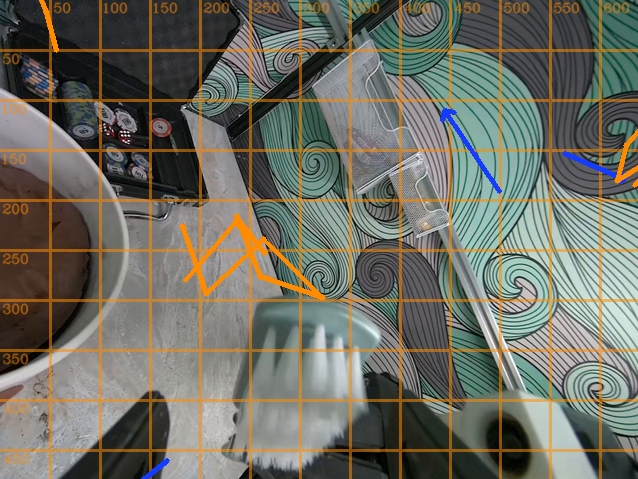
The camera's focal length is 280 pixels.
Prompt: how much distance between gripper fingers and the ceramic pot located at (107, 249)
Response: The distance from the fingertips to the ceramic pot located at (107, 249) is 230 mm.

